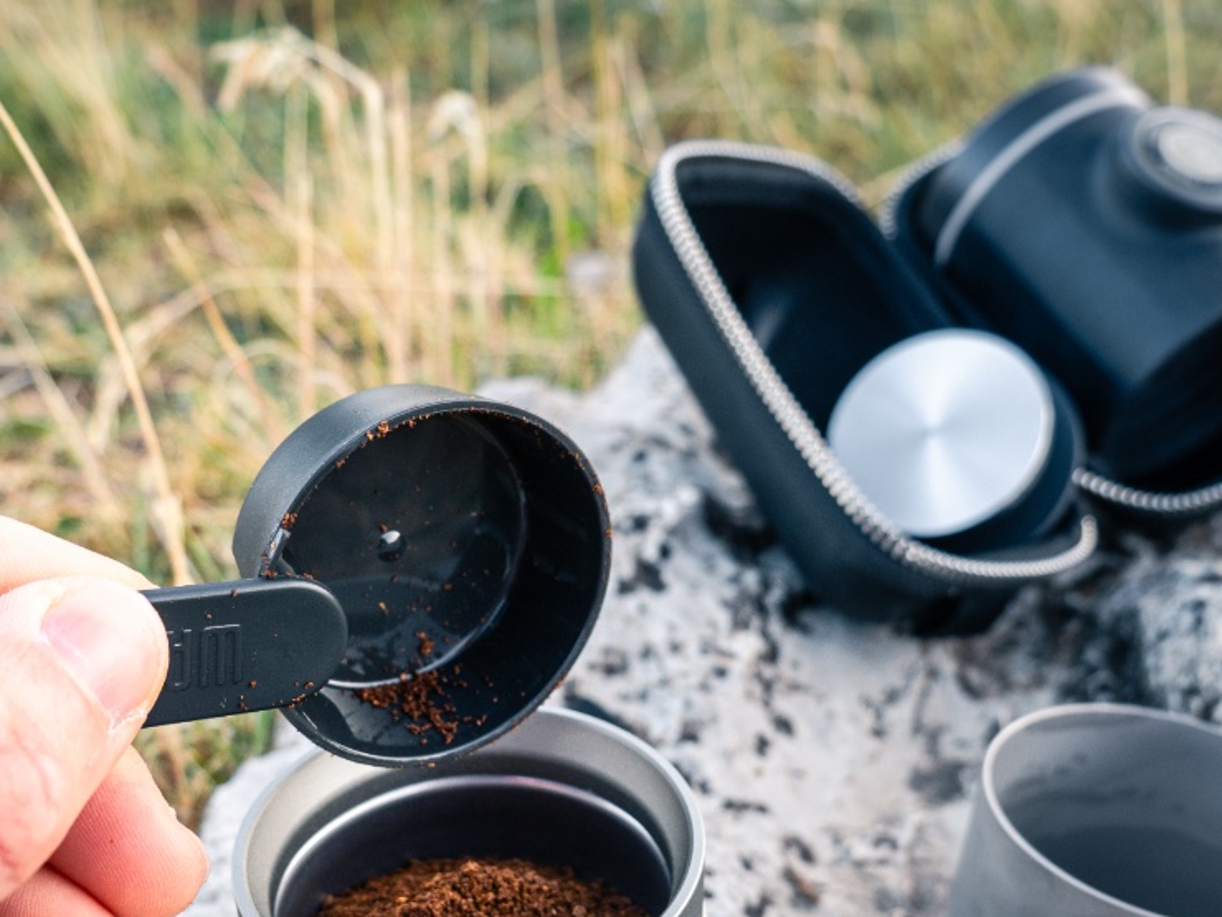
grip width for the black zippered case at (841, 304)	0.090 m
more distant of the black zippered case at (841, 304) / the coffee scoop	the black zippered case
